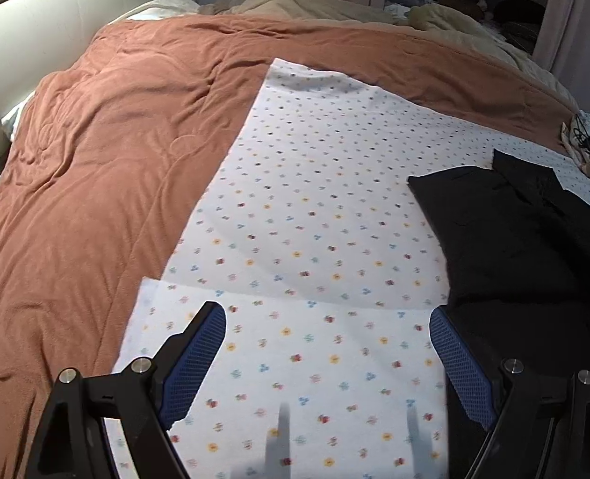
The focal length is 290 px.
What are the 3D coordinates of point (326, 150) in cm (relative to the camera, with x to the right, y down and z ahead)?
(4.5, -13.2, 41.0)

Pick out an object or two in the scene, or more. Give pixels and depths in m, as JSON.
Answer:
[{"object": "dotted sheet", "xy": [318, 202], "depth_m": 0.336}, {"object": "rust blanket", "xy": [92, 155], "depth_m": 0.369}]

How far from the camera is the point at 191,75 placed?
43.8 cm

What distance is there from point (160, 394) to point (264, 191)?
0.969ft

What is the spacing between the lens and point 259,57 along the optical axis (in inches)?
18.79

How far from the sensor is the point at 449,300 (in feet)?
0.79

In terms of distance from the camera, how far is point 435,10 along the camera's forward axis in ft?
2.24

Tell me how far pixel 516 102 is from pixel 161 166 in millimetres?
832

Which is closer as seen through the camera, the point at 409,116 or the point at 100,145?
the point at 100,145

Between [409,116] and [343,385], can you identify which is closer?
[343,385]

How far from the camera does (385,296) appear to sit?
0.26 m

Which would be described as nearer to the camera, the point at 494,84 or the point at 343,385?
the point at 343,385

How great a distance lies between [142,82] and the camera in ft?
1.30

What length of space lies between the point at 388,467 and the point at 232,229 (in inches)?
10.36

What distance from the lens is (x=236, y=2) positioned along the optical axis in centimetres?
88.7

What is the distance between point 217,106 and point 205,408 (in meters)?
0.44

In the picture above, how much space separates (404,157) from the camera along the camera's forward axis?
41.9 centimetres

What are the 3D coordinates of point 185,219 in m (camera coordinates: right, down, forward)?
(-0.123, -0.021, 0.306)
